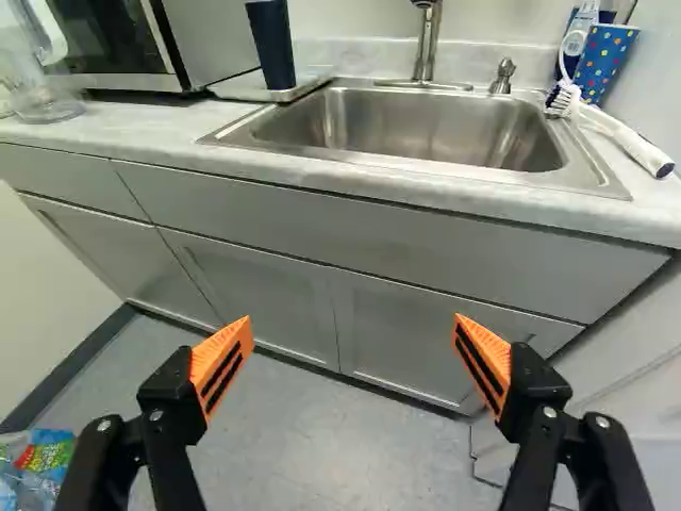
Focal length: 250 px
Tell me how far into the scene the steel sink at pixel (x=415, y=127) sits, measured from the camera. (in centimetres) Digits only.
69.9
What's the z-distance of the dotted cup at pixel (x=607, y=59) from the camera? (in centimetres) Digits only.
48.3
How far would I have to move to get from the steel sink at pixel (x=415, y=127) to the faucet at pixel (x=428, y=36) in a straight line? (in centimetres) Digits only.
19.0
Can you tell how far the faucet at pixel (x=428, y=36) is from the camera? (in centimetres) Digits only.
57.6
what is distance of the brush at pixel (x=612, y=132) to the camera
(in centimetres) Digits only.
40.3
